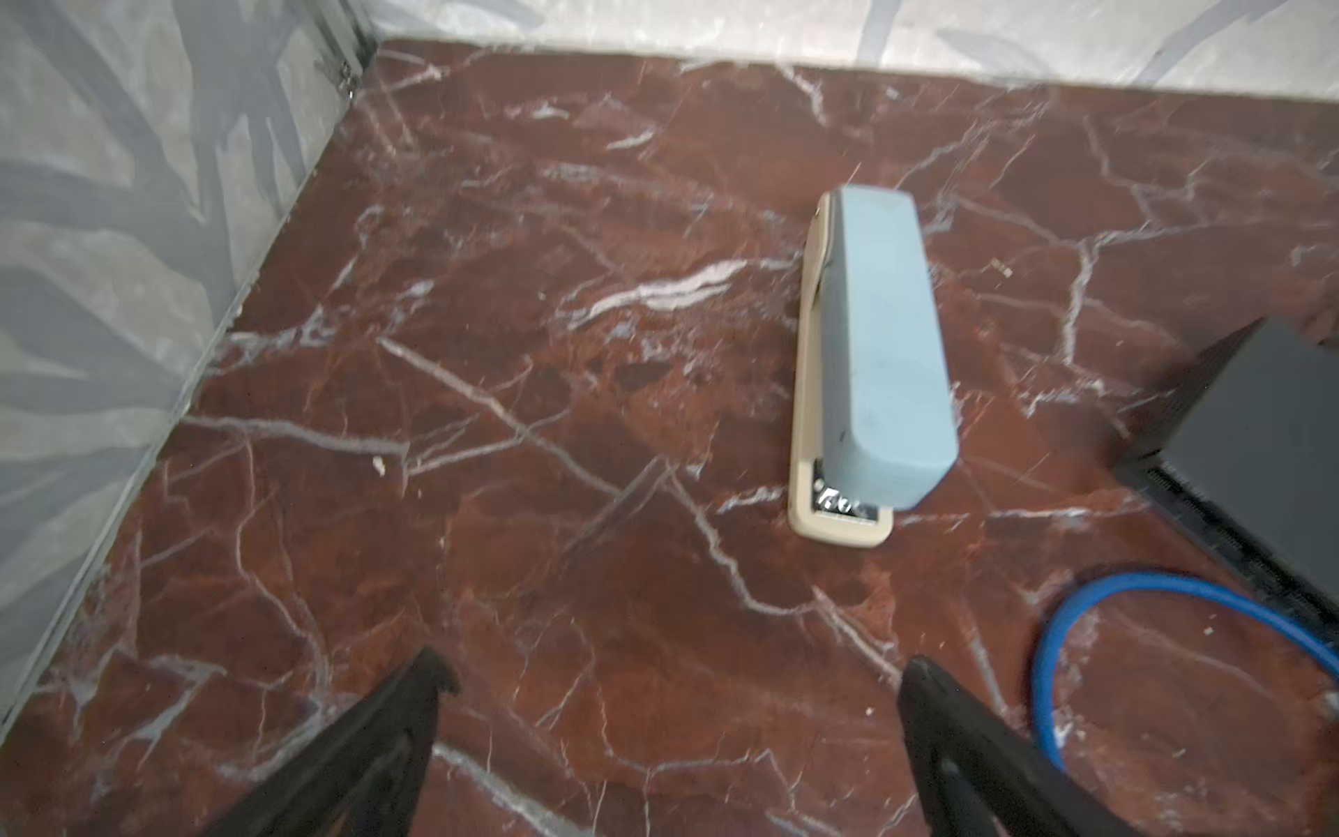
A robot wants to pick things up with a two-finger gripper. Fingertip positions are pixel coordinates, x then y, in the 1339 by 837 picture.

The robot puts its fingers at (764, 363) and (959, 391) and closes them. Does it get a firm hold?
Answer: Yes

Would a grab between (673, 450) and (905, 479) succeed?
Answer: No

